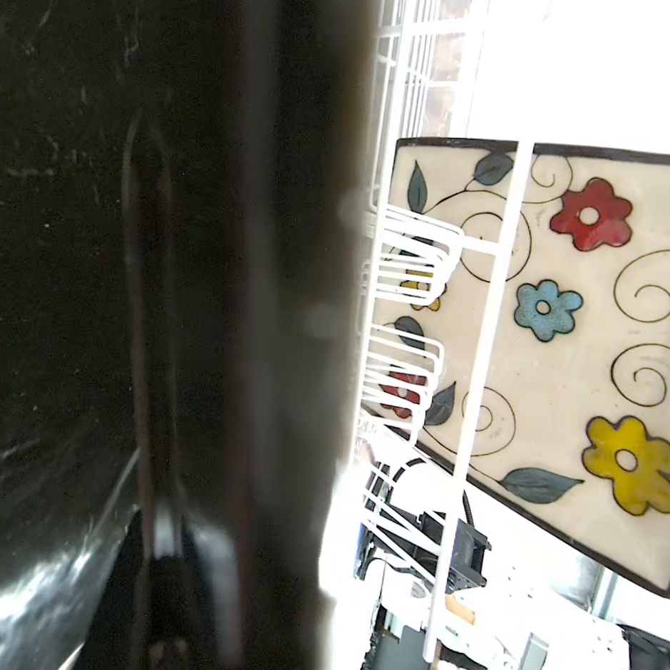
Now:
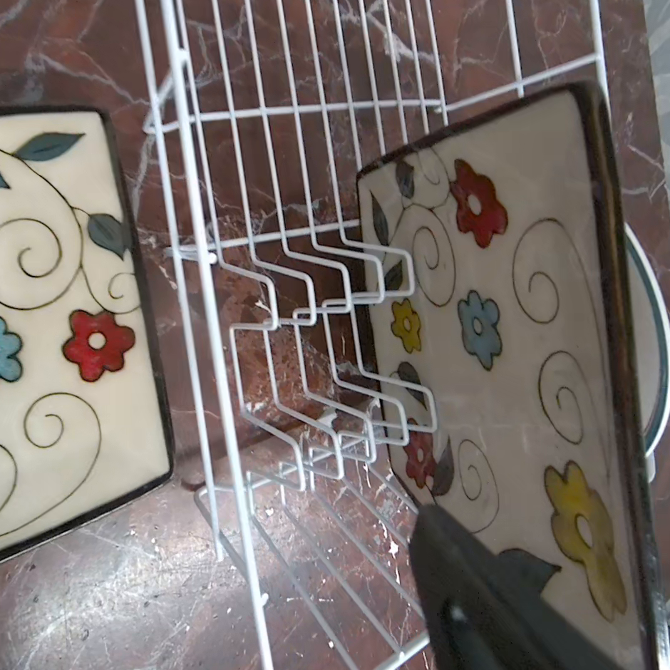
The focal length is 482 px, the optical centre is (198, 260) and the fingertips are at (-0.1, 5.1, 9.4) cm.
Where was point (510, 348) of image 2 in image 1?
[585, 331]
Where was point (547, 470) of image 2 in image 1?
[594, 419]
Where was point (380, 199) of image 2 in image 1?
[429, 172]
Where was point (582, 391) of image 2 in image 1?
out of view
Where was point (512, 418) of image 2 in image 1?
[563, 379]
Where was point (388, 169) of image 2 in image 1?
[467, 153]
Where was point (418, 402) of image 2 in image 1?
[417, 350]
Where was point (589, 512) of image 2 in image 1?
[642, 450]
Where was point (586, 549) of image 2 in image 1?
[622, 471]
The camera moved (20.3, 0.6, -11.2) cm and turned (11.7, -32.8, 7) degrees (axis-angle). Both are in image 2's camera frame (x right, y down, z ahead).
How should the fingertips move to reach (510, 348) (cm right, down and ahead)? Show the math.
In image 1: (585, 331)
Lens distortion: small
Corrected for the turn = (585, 331) rotated by (-11.7, 32.8, -7) degrees = (1810, 475)
Parallax in x = 1810 - 510 = 1300 px
Pixels from centre = 1810 - 198 = 1612 px
Depth = (focal length × move right - pixels from centre × move ahead) / parallax = (482 × 20.3 - 1612 × (-11.2)) / 1300 = (9784.6 - (-18054.4)) / 1300 = 27839 / 1300 = 21.4 cm
Right of the camera ≈ 13.9 cm
Down from the camera ≈ 3.7 cm
Offset = (right, down, depth) - fingertips = (13.9, 3.7, 21.4) - (-0.1, 5.1, 9.4) = (14.0, -1.4, 12.0) cm
Between the fingers? no
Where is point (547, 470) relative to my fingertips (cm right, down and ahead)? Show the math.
In image 1: (594, 419)
Lens distortion: small
Corrected for the turn = (594, 419) rotated by (-11.7, 32.8, -7) degrees = (2109, 775)
Parallax in x = 2109 - 547 = 1562 px
Pixels from centre = 2109 - 198 = 1911 px
Depth = (focal length × move right - pixels from centre × move ahead) / parallax = (482 × 20.3 - 1911 × (-11.2)) / 1562 = (9784.6 - (-21403.2)) / 1562 = 31187.8 / 1562 = 20.0 cm
Right of the camera ≈ 14.5 cm
Down from the camera ≈ 8.2 cm
Offset = (right, down, depth) - fingertips = (14.5, 8.2, 20.0) - (-0.1, 5.1, 9.4) = (14.6, 3.1, 10.6) cm
Between the fingers? no
